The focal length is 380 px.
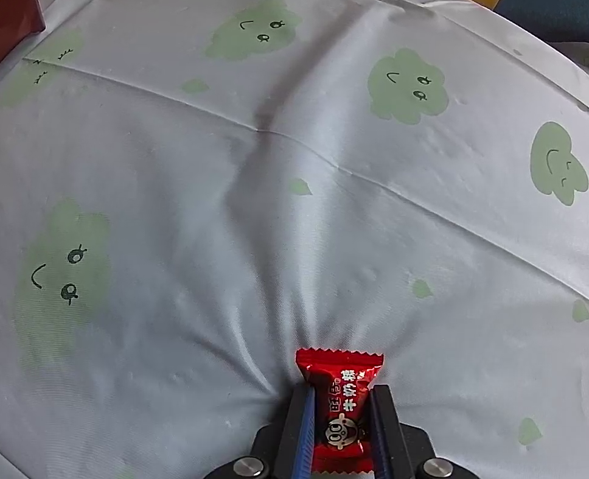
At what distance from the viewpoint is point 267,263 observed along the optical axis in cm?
13.4

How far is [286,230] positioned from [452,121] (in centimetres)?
10.9

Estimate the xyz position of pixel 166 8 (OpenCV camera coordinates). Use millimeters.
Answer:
(-87, -154, 202)

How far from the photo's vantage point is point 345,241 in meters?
0.141

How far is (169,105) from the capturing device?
16.4cm

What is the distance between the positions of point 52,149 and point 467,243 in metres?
0.194

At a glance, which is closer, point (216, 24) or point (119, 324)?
point (119, 324)

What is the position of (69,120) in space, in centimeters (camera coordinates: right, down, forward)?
(-11.3, -6.3, 15.7)

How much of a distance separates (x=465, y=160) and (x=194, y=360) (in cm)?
14.8

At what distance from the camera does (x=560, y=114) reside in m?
0.197

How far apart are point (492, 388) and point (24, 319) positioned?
18.3 cm

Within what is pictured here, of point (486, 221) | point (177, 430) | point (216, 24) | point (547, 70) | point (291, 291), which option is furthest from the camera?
point (547, 70)

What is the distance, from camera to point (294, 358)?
12.0 cm

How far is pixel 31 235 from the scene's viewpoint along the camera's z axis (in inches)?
5.11

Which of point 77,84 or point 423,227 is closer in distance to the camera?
point 423,227

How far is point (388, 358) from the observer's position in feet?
0.401

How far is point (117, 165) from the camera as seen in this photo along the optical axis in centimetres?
14.7

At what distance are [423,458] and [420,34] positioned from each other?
238mm

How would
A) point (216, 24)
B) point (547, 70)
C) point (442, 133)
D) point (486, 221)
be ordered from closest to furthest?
point (486, 221) < point (442, 133) < point (216, 24) < point (547, 70)

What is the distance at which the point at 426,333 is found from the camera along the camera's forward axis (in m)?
0.127

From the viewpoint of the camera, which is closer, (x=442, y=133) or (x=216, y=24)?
(x=442, y=133)

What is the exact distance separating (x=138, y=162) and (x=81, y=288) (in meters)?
0.057

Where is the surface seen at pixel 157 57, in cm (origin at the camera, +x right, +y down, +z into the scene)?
(-7.7, -10.1, 17.9)
